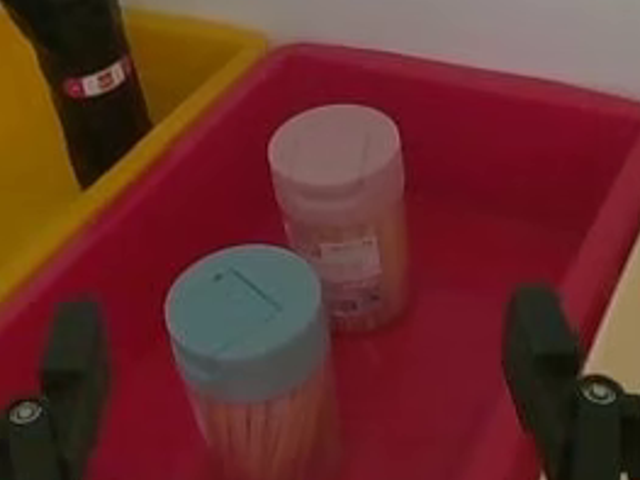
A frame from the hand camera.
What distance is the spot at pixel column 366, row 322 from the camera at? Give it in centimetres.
38.6 centimetres

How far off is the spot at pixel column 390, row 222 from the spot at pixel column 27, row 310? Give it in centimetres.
13.3 centimetres

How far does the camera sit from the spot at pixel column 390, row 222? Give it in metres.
0.360 metres

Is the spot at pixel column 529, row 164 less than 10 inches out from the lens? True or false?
false

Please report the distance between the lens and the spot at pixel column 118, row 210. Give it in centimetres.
36.3 centimetres

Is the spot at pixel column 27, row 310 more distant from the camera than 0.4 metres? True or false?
false

